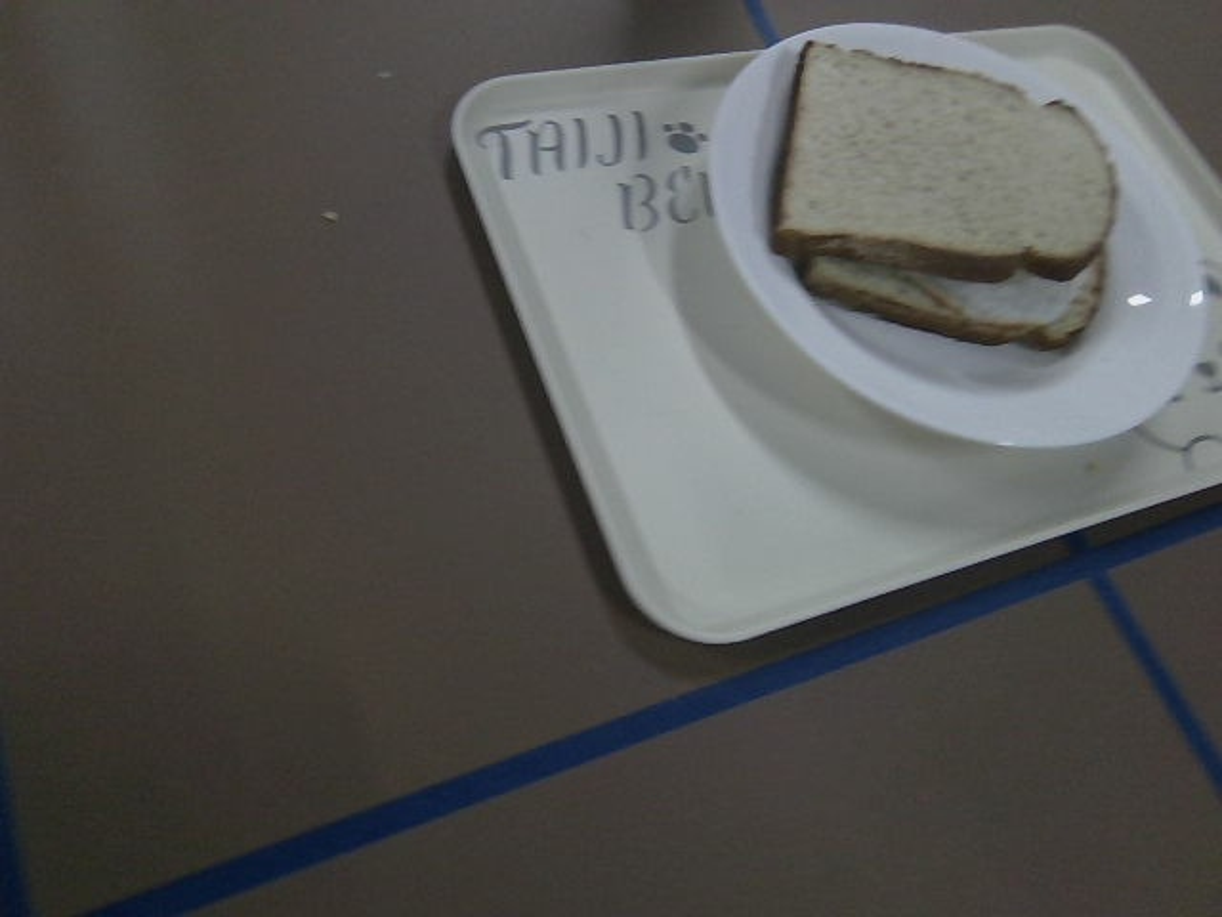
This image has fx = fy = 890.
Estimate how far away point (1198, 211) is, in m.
0.458
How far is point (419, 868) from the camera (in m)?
0.277
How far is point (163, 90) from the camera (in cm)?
37.8
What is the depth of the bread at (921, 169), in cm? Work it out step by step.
Real span ≈ 14.3 cm
Edge pixels: (784, 147), (1114, 202)
Span in the image = √((1114 - 784)² + (202 - 147)²) = 335 px
Depth = focal length × real span / span in the image = 890 × 14.3 / 335 = 38.0 cm
